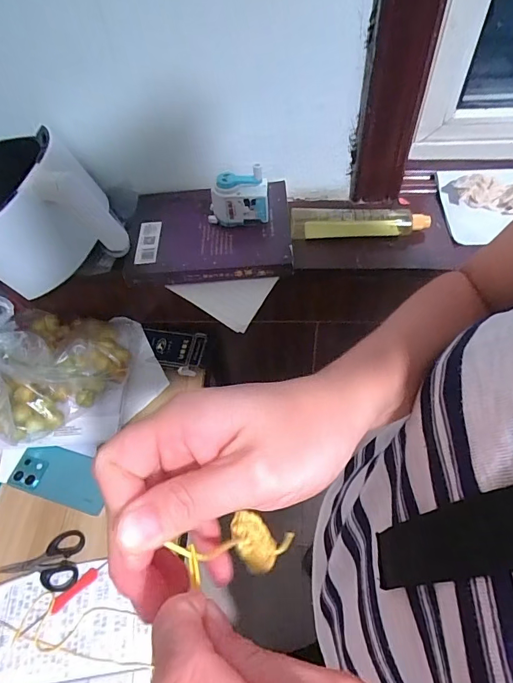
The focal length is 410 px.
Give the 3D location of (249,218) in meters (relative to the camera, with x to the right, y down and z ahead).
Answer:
(-0.010, -0.177, 0.590)

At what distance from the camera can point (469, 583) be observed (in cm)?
18.5

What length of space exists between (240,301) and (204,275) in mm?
62

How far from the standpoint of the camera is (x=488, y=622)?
6.76 inches

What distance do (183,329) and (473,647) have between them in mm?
632

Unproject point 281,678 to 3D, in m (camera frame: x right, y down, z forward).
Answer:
(0.008, 0.112, 0.136)

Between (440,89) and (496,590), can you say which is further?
(440,89)

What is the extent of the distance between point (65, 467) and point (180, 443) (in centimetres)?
56.4

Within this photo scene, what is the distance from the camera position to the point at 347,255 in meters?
0.595

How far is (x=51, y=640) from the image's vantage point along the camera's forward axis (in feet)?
1.679

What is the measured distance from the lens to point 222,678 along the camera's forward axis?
11.4 cm

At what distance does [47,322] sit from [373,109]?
2.008 feet

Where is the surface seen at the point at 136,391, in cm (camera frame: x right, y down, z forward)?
(-20.7, 8.7, 70.9)

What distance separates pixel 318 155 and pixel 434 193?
0.209 metres

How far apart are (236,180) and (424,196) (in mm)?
314

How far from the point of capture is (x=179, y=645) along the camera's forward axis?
122 millimetres

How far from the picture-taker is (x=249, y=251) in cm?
57.5

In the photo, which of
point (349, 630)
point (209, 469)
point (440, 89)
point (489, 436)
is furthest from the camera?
point (440, 89)

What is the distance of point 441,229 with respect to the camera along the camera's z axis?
2.030 feet

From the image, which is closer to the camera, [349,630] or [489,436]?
[489,436]

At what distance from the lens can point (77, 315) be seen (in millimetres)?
735

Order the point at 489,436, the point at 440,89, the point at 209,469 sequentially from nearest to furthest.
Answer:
1. the point at 209,469
2. the point at 489,436
3. the point at 440,89

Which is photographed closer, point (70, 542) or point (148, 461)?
point (148, 461)
